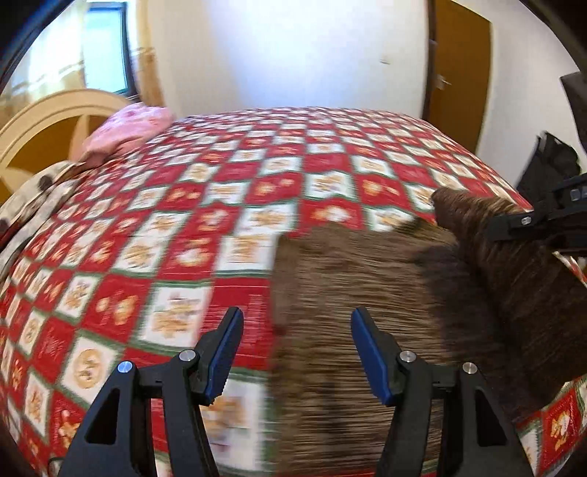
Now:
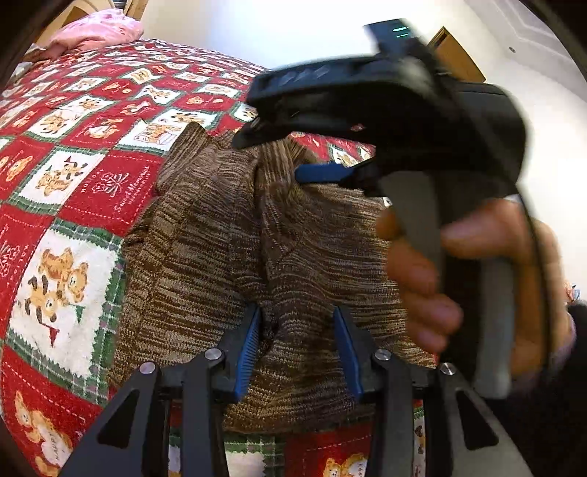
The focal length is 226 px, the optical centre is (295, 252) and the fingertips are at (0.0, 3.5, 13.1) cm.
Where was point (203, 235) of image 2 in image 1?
[332, 362]
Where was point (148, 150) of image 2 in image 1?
[249, 274]
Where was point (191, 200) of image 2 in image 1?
[311, 337]
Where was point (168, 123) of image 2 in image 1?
[251, 231]
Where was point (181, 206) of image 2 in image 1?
[305, 345]
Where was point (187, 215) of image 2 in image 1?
[313, 351]
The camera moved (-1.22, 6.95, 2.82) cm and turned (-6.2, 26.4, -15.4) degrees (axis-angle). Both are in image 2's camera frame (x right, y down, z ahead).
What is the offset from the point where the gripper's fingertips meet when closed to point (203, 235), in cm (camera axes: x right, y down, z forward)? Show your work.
In image 1: (332, 362)
Lens distortion: too large to triangulate
Depth ~ 12.4 cm
Right of the camera ~ -5.4 cm
Down from the camera ~ -1.0 cm
Offset = (right, down, depth) - fingertips = (-5.4, -1.0, 12.4) - (0.0, 3.5, 13.1) = (-5.4, -4.5, -0.7) cm
Would closing now pinch that exact spot? no
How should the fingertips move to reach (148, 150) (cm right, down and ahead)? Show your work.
In image 1: (249, 274)
Lens distortion: too large to triangulate
Depth ~ 17.0 cm
Right of the camera ~ -14.4 cm
Down from the camera ~ -10.0 cm
Offset = (right, down, depth) - fingertips = (-14.4, -10.0, 17.0) - (0.0, 3.5, 13.1) = (-14.4, -13.5, 3.9) cm
Would closing now pinch that exact spot? no
